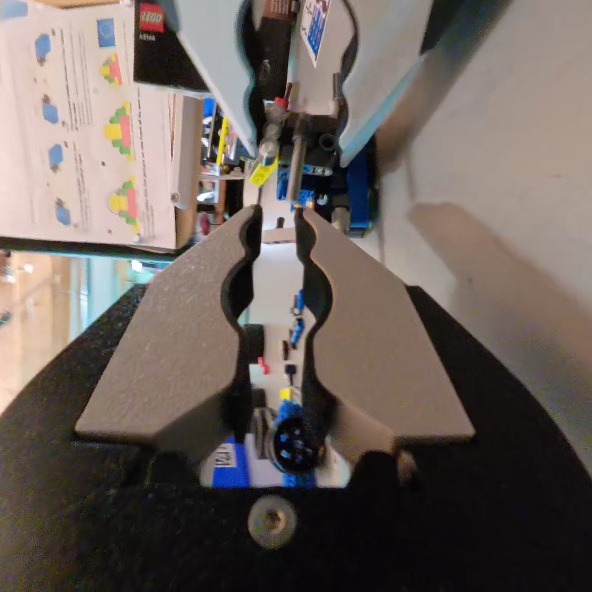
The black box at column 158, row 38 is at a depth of 312 mm.
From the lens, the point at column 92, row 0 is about 408 mm away.
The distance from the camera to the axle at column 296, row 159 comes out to 150 mm.
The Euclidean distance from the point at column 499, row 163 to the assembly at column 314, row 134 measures 76 mm.
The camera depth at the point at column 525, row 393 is 75 mm.
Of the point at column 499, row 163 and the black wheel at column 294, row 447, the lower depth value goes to the point at column 499, row 163.
